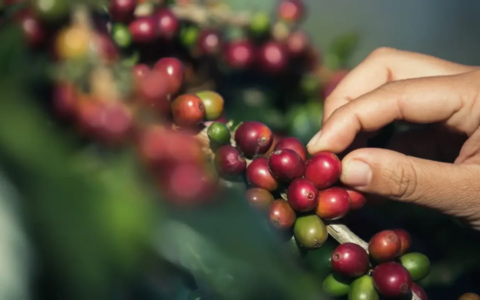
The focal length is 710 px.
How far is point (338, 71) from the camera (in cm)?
39.2
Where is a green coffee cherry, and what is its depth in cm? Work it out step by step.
Location: (310, 231)
Opposite edges: (296, 219), (322, 243)
Span in pixels = √((322 − 296)² + (243 − 219)²) = 35 px
Actual span ≈ 1.4 cm
Depth = focal length × actual span ÷ span in pixels = 710 × 1.4 ÷ 35 = 28.4 cm
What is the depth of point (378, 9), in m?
0.424
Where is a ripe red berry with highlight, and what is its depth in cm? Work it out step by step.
Location: (391, 280)
Opposite edges: (373, 270), (411, 290)
Span in pixels = √((411 − 373)² + (290 − 270)²) = 43 px
Actual span ≈ 1.6 cm
Depth = focal length × actual span ÷ span in pixels = 710 × 1.6 ÷ 43 = 26.4 cm
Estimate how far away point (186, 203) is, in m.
0.165
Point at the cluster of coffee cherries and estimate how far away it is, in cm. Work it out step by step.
Location: (286, 180)
Opposite edges: (209, 126), (340, 217)
Span in pixels = √((340 − 209)² + (217 − 126)²) = 160 px
Actual span ≈ 6.3 cm
Depth = focal length × actual span ÷ span in pixels = 710 × 6.3 ÷ 160 = 28.0 cm
